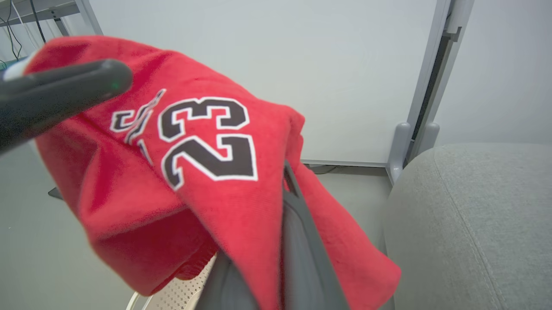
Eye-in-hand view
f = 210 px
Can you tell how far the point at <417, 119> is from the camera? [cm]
about 62.8 centimetres
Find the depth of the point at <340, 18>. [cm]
about 51.2 centimetres
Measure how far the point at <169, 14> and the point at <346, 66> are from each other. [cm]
about 52.6 centimetres
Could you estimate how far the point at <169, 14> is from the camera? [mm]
about 587 millimetres
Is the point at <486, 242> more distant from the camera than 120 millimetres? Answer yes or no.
yes
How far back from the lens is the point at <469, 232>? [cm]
about 24.3 centimetres
